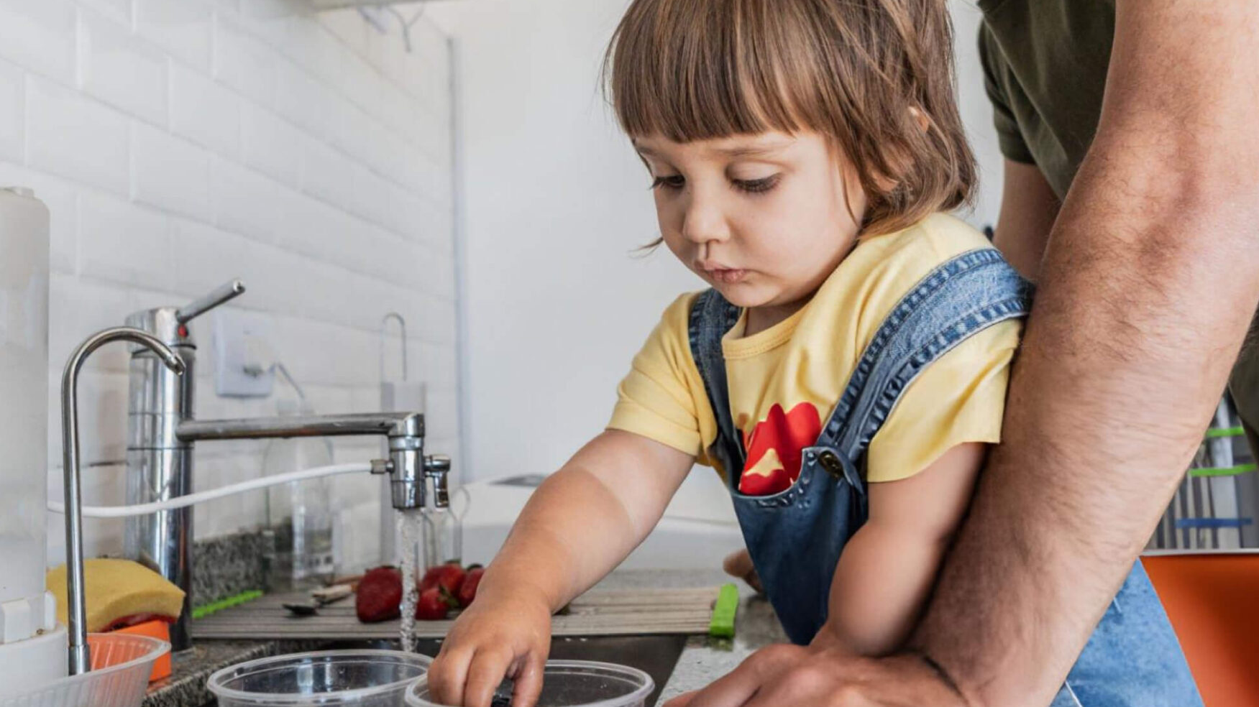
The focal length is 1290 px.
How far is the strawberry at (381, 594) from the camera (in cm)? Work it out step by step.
Endpoints: (378, 566), (378, 622)
True span ≈ 6.0 cm
Apparent span = 622 - 566 = 56 px
Depth = focal length * true span / apparent span = 1290 * 6.0 / 56 = 138.2 cm
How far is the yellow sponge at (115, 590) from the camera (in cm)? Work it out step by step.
Endpoints: (56, 612), (184, 592)
True span ≈ 11.4 cm
Apparent span = sqrt((184 - 56)^2 + (612 - 592)^2) = 130 px
Depth = focal length * true span / apparent span = 1290 * 11.4 / 130 = 113.1 cm
